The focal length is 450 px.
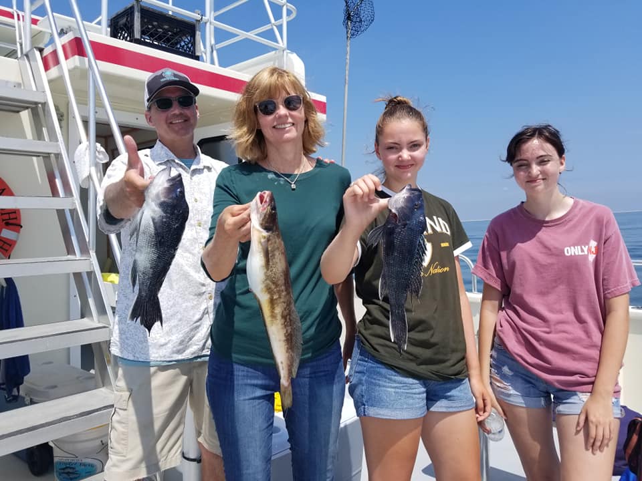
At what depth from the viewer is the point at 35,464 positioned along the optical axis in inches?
164

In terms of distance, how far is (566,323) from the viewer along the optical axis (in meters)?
2.43

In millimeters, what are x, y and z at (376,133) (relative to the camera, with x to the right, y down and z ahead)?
(303, -582, 2469)

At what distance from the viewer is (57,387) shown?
13.4 ft

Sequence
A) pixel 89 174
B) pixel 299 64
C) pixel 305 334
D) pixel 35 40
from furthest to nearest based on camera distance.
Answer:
pixel 299 64 → pixel 35 40 → pixel 89 174 → pixel 305 334

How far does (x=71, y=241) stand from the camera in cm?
344

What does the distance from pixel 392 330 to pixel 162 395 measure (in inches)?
54.7

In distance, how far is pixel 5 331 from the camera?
3.02m

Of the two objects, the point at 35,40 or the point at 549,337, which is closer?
the point at 549,337

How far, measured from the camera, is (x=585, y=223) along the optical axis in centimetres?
247

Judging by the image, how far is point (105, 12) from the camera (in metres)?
5.61

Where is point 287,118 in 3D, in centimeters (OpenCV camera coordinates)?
(-16, -57, 211)

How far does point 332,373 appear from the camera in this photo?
215cm

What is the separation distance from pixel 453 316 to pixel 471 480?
2.70 ft

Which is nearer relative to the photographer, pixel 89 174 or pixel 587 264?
pixel 587 264

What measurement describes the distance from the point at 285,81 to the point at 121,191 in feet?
2.91

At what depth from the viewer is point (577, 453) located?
7.61ft

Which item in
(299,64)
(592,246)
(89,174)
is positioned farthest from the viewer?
(299,64)

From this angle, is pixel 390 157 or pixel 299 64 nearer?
pixel 390 157

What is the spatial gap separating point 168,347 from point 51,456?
2.88 metres

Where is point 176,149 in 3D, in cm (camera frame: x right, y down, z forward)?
(-84, -53, 265)

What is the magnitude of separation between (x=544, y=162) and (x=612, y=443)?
151 cm

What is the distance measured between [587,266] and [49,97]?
14.0 ft
